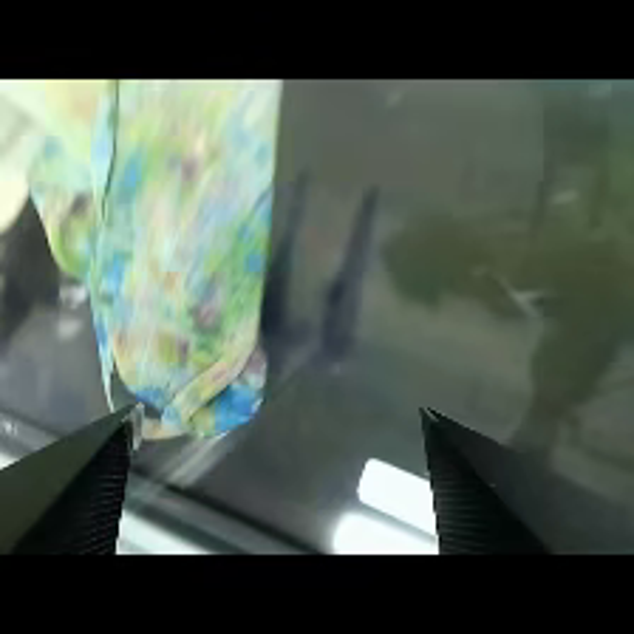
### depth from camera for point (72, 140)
28.3 cm

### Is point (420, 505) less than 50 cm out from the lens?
Yes

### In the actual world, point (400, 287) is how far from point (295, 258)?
4.2 cm

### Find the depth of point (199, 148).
25.1 cm

